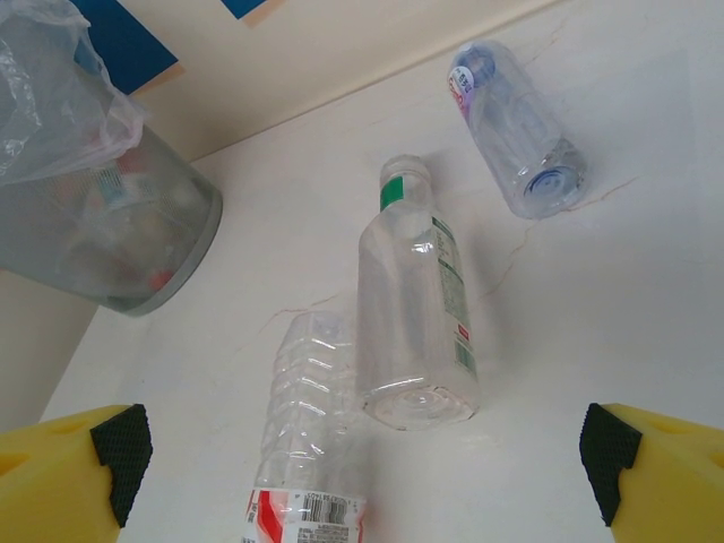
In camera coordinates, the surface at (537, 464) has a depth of 22.9 cm.
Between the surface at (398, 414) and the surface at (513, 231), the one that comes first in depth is the surface at (398, 414).
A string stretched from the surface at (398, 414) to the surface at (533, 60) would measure 32.3 cm.
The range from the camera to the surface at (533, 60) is 38.3 cm.
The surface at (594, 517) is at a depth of 20.5 cm.
